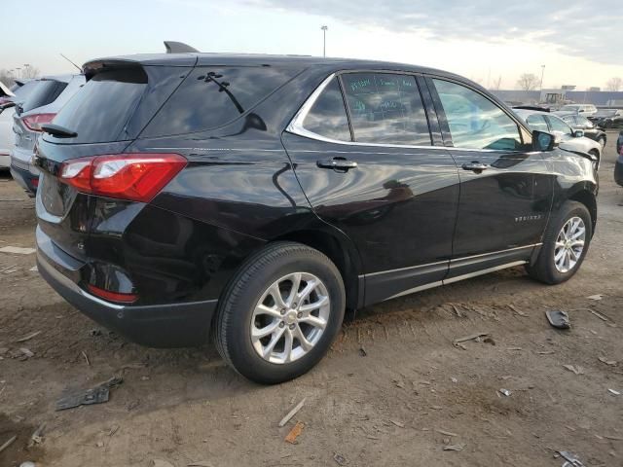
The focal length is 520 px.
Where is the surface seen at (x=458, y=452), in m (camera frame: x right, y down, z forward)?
(0.70, 1.05, 2.49)

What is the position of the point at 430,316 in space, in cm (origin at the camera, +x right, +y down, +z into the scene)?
(93, 65, 405)

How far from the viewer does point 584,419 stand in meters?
2.77

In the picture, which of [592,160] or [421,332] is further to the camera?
[592,160]

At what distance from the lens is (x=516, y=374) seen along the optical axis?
10.6 ft

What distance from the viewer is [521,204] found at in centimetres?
414

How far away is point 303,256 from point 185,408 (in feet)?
3.41

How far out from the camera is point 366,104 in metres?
3.30

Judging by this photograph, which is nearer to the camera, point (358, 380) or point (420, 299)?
point (358, 380)

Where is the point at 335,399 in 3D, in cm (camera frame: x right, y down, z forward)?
(13, 93, 291)

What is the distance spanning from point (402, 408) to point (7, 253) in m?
4.52

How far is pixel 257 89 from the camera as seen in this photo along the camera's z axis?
9.50 ft

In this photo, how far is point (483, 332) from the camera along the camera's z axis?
150 inches

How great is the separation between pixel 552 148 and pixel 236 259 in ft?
10.0

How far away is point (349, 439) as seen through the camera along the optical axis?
2.57 metres

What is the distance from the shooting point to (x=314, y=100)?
120 inches

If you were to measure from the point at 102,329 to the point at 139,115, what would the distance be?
1.80 metres

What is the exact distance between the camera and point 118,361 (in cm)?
328

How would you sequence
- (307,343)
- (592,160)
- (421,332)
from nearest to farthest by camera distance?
(307,343) < (421,332) < (592,160)

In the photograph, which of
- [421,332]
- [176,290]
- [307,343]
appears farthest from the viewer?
[421,332]

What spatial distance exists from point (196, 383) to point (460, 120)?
8.44 ft

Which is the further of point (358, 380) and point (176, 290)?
point (358, 380)

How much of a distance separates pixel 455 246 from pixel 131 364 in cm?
232
